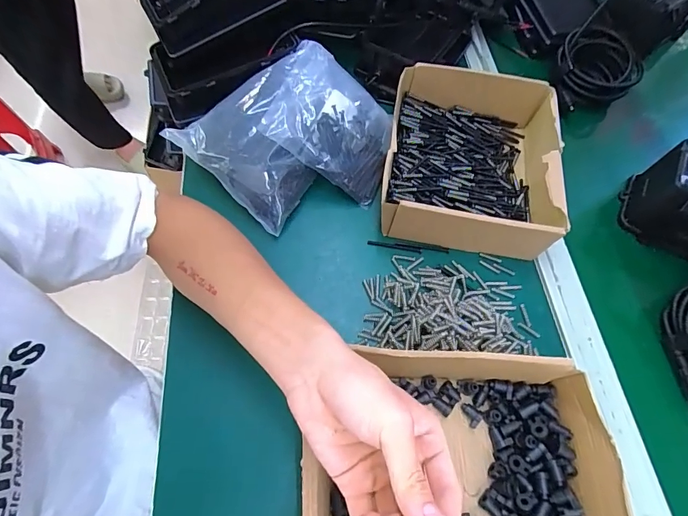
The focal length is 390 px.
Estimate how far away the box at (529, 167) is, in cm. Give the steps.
Edge pixels: (472, 69), (473, 252)
True span: about 21.7 cm
Apparent span = sqrt((473 - 472)^2 + (252 - 69)^2) = 183 px
Distance = focal length * true span / apparent span = 390 * 21.7 / 183 = 46.2 cm
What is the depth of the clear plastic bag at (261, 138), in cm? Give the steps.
Edge pixels: (246, 80), (367, 204)
True span: about 20.2 cm
Apparent span = sqrt((367 - 246)^2 + (204 - 80)^2) = 173 px
Distance = focal length * true span / apparent span = 390 * 20.2 / 173 = 45.5 cm
